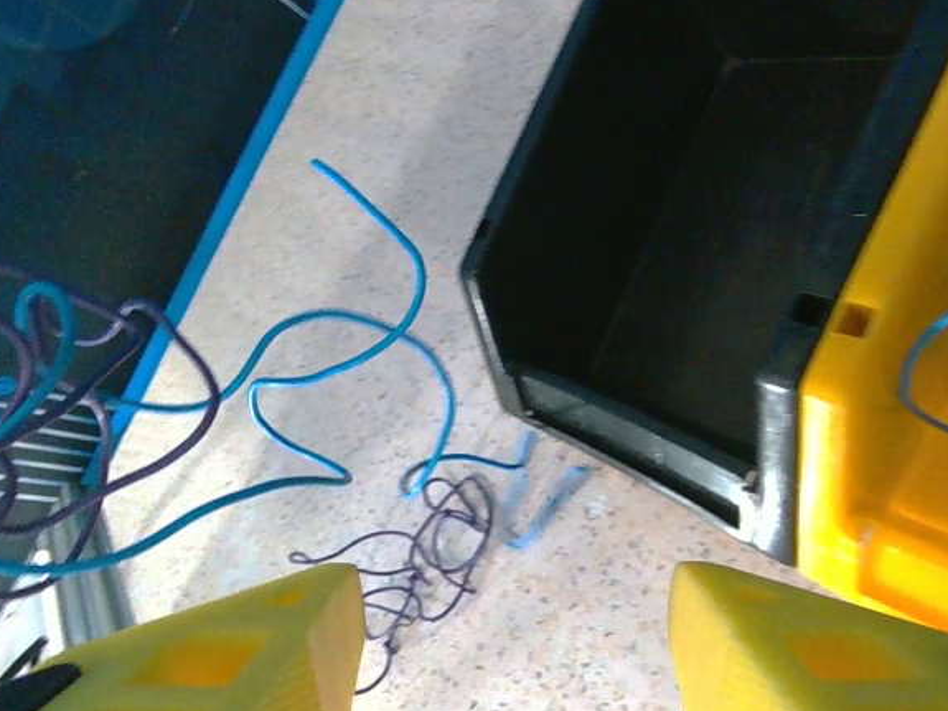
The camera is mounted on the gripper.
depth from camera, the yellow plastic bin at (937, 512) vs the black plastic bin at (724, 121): closer
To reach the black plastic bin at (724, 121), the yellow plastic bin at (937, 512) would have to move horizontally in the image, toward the left.
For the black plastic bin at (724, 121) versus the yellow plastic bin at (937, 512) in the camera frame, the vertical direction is up.
